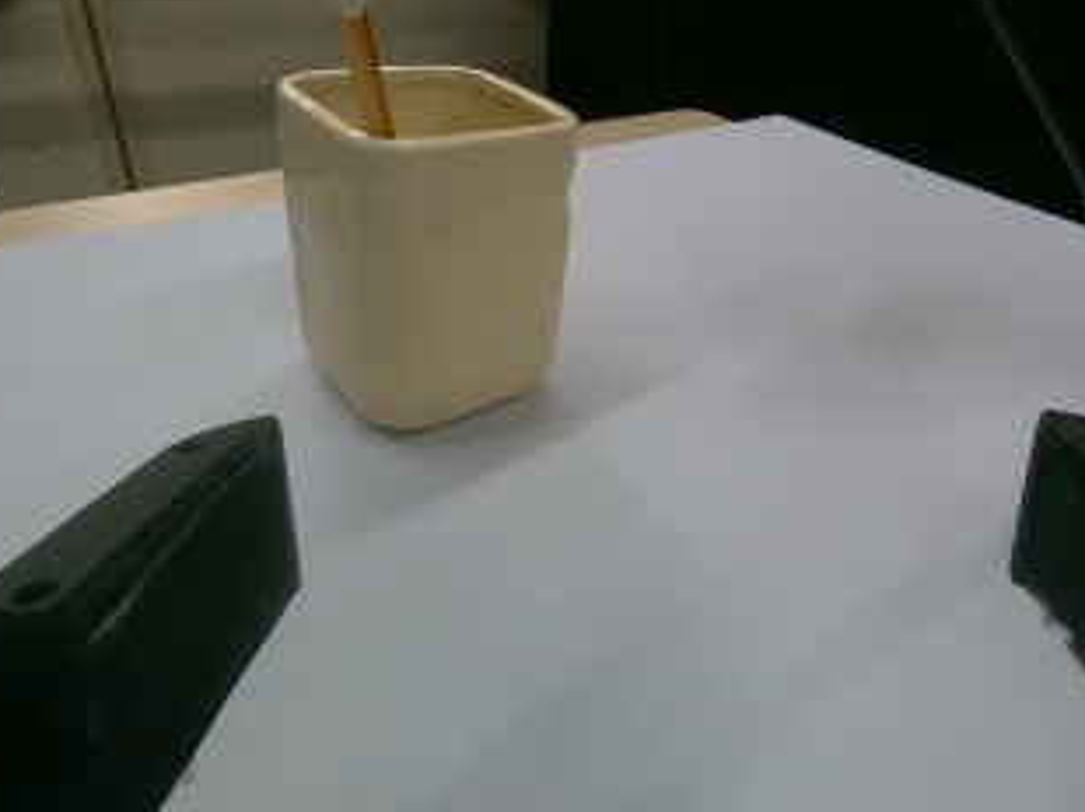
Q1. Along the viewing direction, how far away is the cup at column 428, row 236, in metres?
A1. 0.230 m

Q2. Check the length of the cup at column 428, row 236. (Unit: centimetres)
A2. 13.5 cm

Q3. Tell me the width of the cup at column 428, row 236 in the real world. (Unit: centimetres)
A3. 9.5 cm

